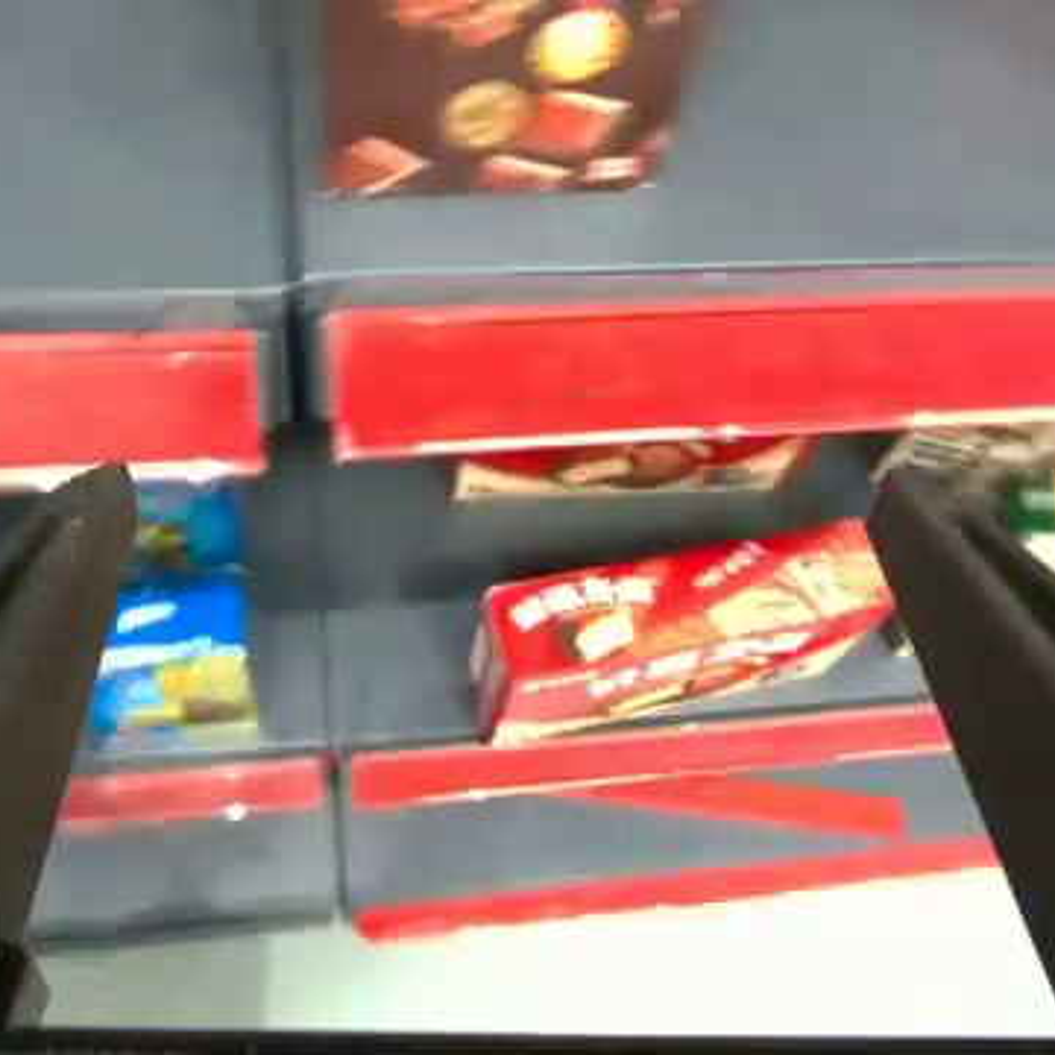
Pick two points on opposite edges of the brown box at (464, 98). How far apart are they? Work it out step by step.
Physical span: about 8.7 cm
Opposite edges: (323, 98), (678, 98)
Span in the image = 678 - 323 = 355 px
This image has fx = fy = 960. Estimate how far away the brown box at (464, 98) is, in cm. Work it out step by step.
Distance from the camera = focal length * physical span / span in the image = 960 * 8.7 / 355 = 23.5 cm
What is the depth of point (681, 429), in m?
0.270
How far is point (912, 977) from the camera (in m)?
0.988
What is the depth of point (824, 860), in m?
1.008
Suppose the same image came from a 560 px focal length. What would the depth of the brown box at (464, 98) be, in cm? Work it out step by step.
Distance from the camera = focal length * physical span / span in the image = 560 * 8.7 / 355 = 13.7 cm
